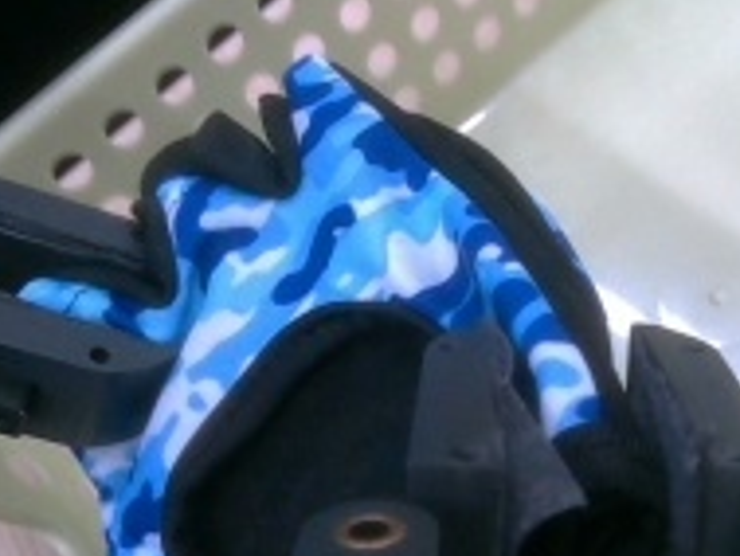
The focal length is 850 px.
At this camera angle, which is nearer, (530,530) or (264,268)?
(530,530)

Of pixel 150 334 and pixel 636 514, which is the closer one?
pixel 636 514

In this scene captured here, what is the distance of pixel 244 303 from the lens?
11.7 cm

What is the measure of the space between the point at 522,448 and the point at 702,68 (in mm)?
174

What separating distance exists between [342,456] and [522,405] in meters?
0.024

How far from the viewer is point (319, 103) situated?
12.9cm

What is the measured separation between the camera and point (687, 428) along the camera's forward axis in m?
0.079

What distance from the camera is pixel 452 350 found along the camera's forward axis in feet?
0.304

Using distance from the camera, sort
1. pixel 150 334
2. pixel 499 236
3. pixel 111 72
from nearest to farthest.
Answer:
1. pixel 499 236
2. pixel 150 334
3. pixel 111 72

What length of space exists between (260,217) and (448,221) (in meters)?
0.029

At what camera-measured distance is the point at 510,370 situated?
0.305ft

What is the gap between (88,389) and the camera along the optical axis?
0.128m

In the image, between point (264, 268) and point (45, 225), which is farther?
point (45, 225)

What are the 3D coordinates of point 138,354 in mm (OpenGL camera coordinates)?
(-30, -10, -117)

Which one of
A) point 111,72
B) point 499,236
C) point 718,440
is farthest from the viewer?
point 111,72

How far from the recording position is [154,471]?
0.113m

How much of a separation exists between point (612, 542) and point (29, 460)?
0.139 meters

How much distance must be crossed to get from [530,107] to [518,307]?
0.513ft

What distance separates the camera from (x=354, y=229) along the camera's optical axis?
11.3 centimetres

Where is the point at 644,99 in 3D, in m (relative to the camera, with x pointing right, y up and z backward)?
(0.075, 0.048, -0.227)

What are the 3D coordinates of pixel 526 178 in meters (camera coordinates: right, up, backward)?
(0.043, 0.027, -0.230)

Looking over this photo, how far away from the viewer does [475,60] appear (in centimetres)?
24.1
